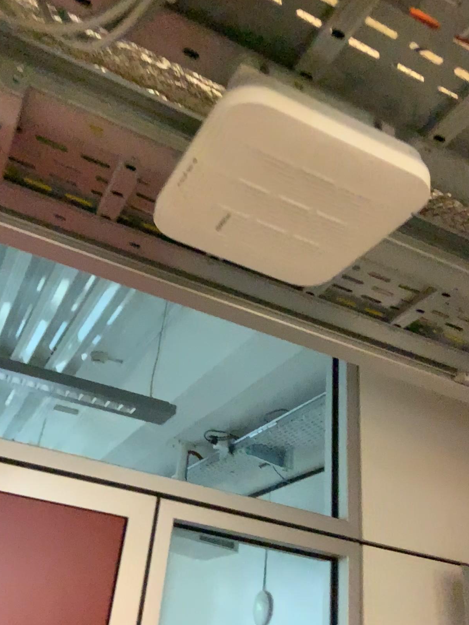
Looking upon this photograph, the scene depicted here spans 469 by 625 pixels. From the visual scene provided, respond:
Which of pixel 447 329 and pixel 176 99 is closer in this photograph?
pixel 176 99

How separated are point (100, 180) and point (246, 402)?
7.87ft

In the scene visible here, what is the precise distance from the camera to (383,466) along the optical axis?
150 centimetres

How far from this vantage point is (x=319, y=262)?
683 mm

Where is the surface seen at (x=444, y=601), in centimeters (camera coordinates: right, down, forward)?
(46, 64, 139)

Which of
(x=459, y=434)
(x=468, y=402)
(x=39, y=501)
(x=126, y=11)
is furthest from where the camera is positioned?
(x=459, y=434)

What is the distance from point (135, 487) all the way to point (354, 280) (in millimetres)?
621

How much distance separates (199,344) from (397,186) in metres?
2.21

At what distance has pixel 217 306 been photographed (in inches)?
36.6

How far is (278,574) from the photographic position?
10.0ft

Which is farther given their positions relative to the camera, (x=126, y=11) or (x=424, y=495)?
(x=424, y=495)

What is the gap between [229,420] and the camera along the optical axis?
3.31 meters

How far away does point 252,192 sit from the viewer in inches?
23.3

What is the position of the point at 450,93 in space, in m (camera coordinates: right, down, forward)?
(0.20, -0.20, 0.57)

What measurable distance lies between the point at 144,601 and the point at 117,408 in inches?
49.4

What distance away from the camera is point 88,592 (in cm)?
109

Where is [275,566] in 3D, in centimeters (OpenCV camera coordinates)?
(20, 123, 304)

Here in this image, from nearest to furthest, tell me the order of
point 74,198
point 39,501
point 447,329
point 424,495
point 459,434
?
point 74,198 < point 447,329 < point 39,501 < point 424,495 < point 459,434

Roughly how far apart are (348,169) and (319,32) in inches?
4.7

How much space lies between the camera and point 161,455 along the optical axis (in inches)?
147

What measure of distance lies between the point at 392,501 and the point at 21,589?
834 mm

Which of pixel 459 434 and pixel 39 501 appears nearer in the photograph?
pixel 39 501

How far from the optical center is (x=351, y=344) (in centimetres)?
99
